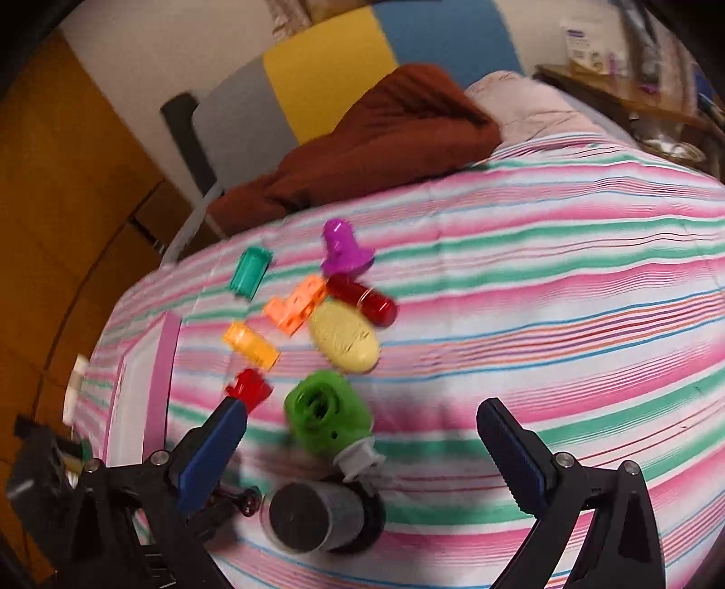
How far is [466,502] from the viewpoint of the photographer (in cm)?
13.3

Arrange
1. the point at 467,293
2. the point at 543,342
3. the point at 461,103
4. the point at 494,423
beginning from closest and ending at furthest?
the point at 494,423 < the point at 543,342 < the point at 467,293 < the point at 461,103

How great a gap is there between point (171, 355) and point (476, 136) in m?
0.48

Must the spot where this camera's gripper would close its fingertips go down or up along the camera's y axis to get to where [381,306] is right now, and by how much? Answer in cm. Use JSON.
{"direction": "up", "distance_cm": 4.4}

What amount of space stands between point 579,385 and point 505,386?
0.06 meters

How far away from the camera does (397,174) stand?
30.8cm

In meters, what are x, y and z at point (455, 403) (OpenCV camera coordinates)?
(0.063, 0.058, 0.171)

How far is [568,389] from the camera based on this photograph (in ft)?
0.47

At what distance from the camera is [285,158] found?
55.8cm

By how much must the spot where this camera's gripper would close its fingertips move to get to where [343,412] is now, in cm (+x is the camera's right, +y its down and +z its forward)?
(-1.1, 2.2, 3.2)

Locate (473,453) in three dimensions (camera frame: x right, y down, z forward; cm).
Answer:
(7.1, 8.5, 14.9)

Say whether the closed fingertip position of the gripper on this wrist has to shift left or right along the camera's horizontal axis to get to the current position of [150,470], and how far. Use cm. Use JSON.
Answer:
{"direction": "left", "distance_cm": 6.4}

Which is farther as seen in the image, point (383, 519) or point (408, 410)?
point (408, 410)

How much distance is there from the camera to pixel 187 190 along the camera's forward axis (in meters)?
1.21

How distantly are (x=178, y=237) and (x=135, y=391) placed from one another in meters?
0.59

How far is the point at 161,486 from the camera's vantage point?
5.2 centimetres

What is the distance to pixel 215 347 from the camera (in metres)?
0.30

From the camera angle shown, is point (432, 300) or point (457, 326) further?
point (432, 300)

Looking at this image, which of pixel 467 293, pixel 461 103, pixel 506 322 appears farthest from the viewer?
pixel 461 103

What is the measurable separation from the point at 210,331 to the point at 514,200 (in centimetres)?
39.3

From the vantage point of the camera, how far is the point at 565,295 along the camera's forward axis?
0.579 feet

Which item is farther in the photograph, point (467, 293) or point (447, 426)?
point (467, 293)

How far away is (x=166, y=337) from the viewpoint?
32.6 cm

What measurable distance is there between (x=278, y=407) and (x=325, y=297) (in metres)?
0.11

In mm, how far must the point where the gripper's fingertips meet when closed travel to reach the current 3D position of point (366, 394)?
73

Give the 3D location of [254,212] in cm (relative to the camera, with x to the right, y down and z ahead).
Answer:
(-17.5, -17.3, 41.7)

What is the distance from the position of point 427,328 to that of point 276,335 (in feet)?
0.47
